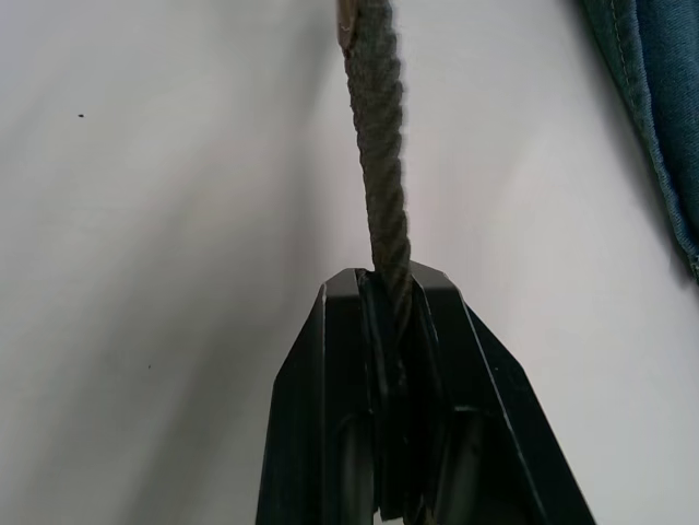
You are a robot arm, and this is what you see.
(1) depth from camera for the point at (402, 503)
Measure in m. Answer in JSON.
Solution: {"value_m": 0.07}
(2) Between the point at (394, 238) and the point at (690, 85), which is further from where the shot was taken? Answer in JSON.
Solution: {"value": "point at (690, 85)"}
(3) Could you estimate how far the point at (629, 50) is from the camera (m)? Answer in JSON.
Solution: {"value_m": 0.19}
